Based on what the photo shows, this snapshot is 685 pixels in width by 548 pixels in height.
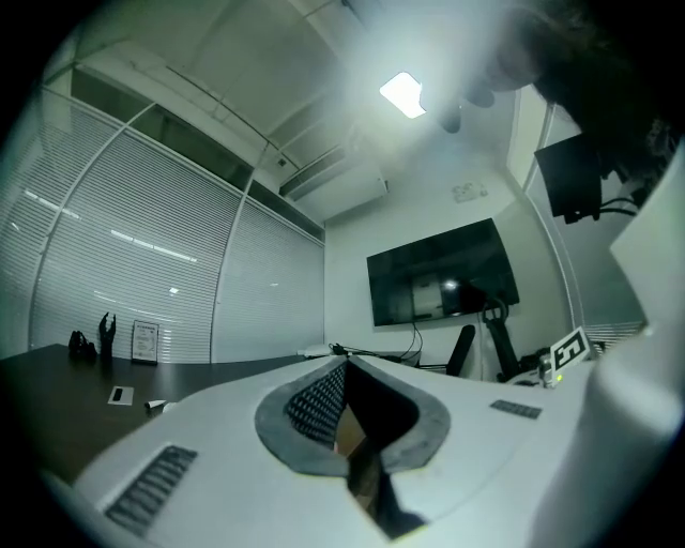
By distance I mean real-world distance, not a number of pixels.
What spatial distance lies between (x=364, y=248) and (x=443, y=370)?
162.0cm

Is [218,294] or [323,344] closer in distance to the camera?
[218,294]

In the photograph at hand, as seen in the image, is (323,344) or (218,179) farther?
(323,344)

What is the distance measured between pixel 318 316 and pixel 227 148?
217.1 centimetres

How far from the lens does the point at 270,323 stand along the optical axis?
1395 millimetres

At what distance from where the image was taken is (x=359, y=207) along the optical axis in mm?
2364

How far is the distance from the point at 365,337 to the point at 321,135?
2628 mm

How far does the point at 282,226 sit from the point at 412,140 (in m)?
2.114

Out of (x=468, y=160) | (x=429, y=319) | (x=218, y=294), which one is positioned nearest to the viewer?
(x=218, y=294)

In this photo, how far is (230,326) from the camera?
1075 mm

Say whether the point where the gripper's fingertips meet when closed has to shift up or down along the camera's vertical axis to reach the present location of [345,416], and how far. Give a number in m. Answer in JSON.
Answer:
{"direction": "down", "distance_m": 0.390}

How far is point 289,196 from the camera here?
1.913 m

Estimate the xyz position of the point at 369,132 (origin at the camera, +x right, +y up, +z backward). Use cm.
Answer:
(29.7, 178.5, -161.8)

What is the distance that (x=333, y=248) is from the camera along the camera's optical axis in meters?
2.346

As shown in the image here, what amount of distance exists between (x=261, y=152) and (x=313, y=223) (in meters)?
1.180

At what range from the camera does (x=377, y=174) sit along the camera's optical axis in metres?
1.636

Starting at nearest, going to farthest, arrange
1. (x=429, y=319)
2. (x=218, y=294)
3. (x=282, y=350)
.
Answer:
(x=218, y=294) < (x=429, y=319) < (x=282, y=350)

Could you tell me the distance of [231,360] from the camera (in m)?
1.008

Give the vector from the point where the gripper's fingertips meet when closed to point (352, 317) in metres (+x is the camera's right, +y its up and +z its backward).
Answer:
(0.072, -0.448, -1.757)

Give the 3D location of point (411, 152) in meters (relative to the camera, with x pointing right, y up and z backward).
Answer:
(0.966, 1.809, -1.952)

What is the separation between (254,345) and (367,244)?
1.705 metres

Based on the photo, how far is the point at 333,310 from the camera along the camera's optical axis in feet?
6.656

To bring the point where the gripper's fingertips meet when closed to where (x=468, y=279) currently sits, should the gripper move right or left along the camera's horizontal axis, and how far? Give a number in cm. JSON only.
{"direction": "right", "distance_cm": 97.9}

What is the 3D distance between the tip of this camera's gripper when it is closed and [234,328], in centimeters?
138.3

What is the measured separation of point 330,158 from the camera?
1.498 meters

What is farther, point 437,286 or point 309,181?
point 309,181

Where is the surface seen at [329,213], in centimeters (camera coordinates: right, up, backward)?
(-24.2, 88.7, -223.6)
